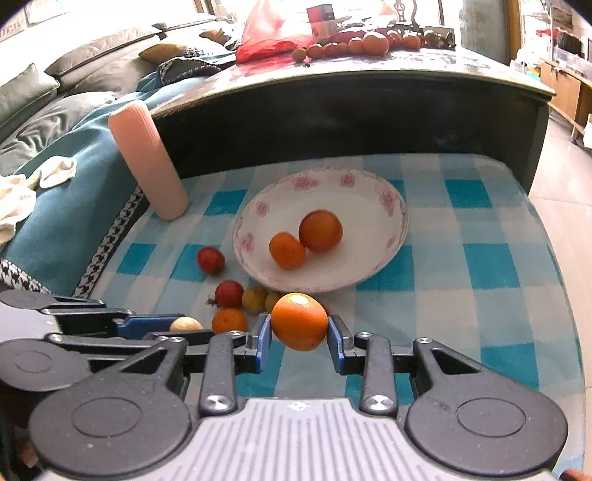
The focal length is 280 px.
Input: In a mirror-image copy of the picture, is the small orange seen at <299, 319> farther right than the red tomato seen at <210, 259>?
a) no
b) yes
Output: a
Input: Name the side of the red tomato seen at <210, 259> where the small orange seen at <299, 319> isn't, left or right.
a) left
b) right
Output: a
